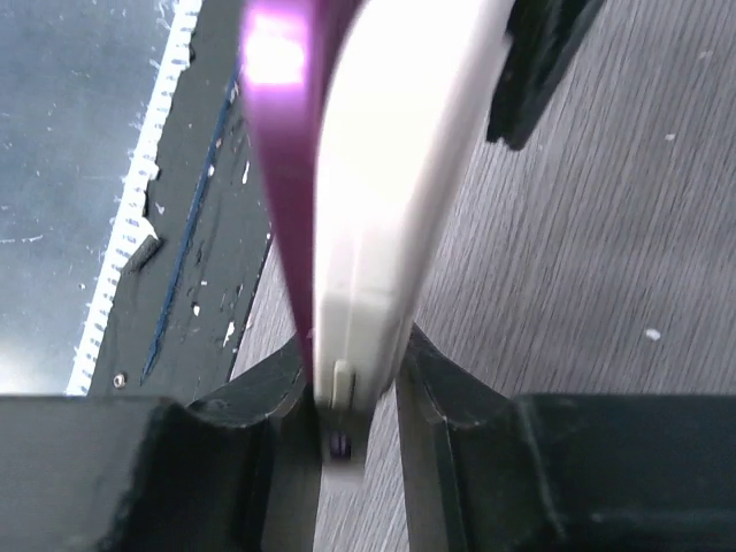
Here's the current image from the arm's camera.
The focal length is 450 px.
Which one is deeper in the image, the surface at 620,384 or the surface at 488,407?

As for the surface at 488,407 and the surface at 620,384, the farther away is the surface at 620,384.

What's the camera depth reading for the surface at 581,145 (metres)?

Relative to the camera, the surface at 581,145 sits at a depth of 0.20m.

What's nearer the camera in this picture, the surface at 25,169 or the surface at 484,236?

For the surface at 25,169 versus the surface at 484,236, closer to the camera is the surface at 484,236.

